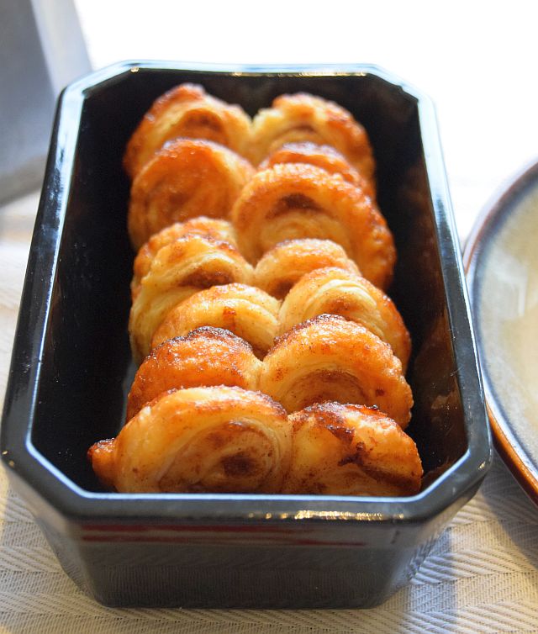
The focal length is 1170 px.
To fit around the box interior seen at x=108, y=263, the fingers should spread 0.110 metres.
